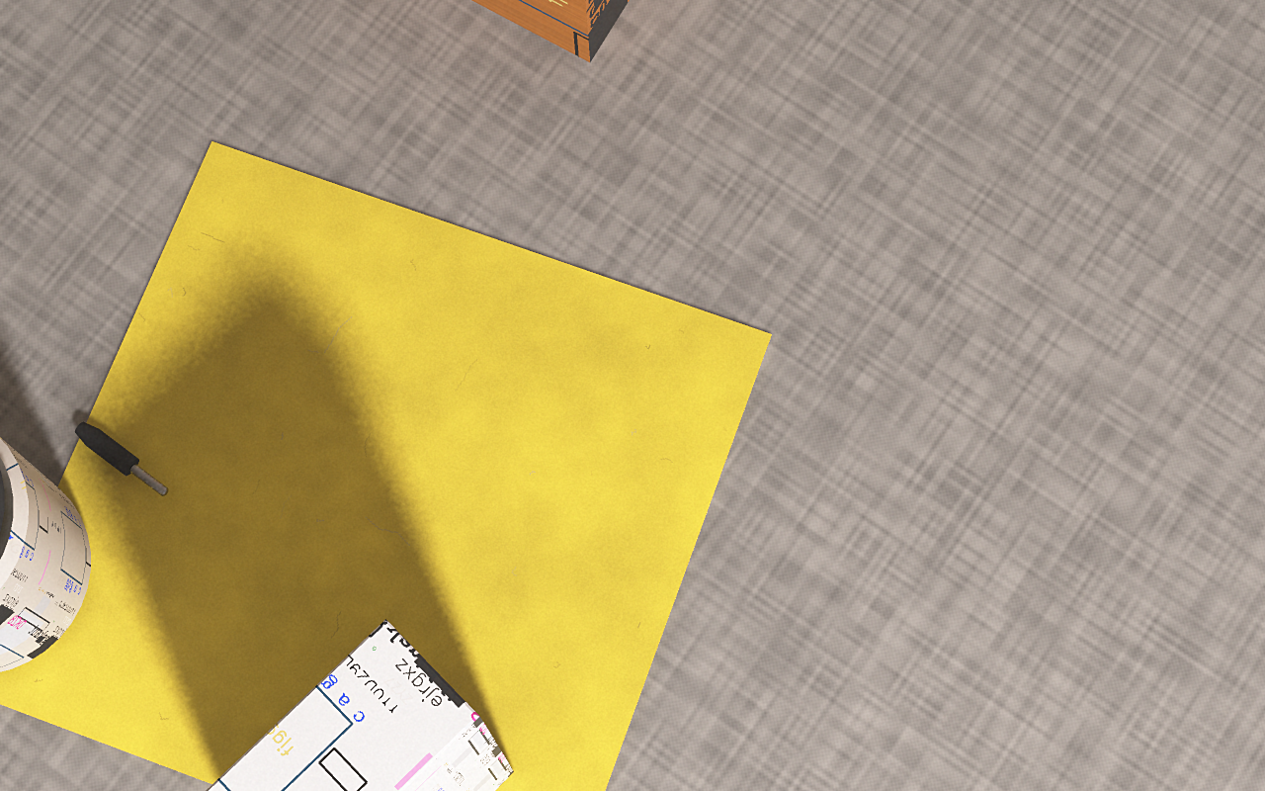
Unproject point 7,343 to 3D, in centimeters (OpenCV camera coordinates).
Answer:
(-25.8, -2.1, 91.1)

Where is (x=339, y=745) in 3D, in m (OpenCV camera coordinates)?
(-0.092, 0.110, 0.693)

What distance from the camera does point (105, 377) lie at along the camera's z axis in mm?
906

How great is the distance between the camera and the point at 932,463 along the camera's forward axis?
89.2 cm

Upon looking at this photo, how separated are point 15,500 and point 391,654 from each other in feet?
0.573

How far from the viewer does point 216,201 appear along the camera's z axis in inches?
36.39

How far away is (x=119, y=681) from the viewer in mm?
871

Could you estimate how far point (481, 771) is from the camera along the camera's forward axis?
2.594 feet

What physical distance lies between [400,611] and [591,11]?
0.255 metres

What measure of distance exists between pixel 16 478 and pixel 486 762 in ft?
0.648

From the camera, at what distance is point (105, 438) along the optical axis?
88.9 cm

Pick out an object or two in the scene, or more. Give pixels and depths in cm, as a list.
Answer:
- plug [117, 455]: 88.7 cm

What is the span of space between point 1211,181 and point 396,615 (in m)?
0.382

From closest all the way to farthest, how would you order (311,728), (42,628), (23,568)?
(311,728), (23,568), (42,628)

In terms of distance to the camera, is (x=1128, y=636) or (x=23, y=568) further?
(x=1128, y=636)

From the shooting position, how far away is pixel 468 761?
29.51 inches

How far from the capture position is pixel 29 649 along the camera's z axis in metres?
0.854
